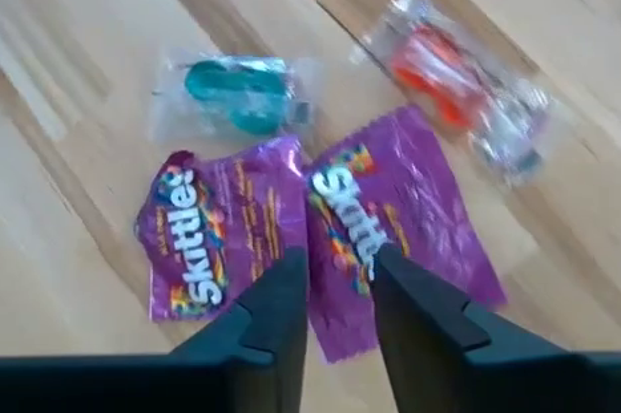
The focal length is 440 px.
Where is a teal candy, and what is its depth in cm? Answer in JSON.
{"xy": [229, 88], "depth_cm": 18.0}
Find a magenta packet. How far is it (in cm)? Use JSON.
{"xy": [222, 217], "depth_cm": 17.6}
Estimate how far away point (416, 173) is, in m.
0.165
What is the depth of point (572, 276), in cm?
15.4
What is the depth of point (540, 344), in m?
0.061
